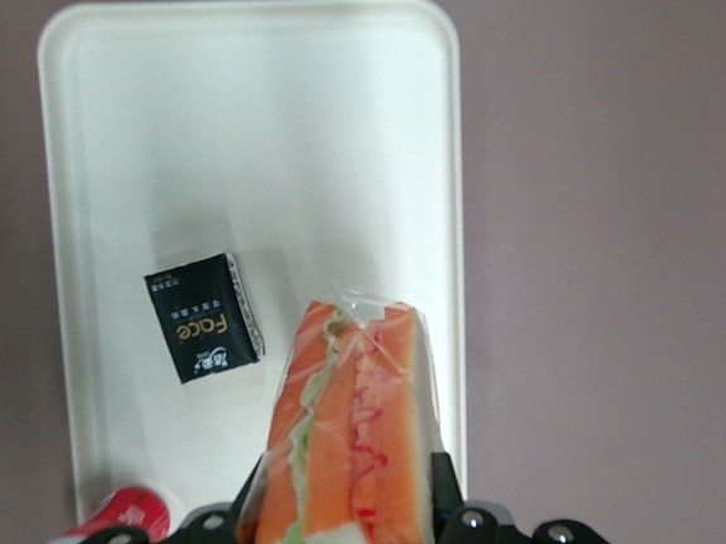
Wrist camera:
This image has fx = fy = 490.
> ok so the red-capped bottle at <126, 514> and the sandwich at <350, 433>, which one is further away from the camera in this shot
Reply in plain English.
Comparing the sandwich at <350, 433> and the red-capped bottle at <126, 514>, the more distant object is the red-capped bottle.
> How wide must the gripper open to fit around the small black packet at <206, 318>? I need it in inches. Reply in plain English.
Side to side, the width of the small black packet at <206, 318> is about 2.2 in.
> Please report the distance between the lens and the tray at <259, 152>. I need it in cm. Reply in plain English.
The z-distance from the camera to the tray at <259, 152> is 32.3 cm.
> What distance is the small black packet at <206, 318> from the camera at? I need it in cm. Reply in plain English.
Seen from the camera, the small black packet at <206, 318> lies at a depth of 30.6 cm.
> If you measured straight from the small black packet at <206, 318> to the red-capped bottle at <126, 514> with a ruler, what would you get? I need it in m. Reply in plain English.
Measured in 3D, the distance from the small black packet at <206, 318> to the red-capped bottle at <126, 514> is 0.139 m.
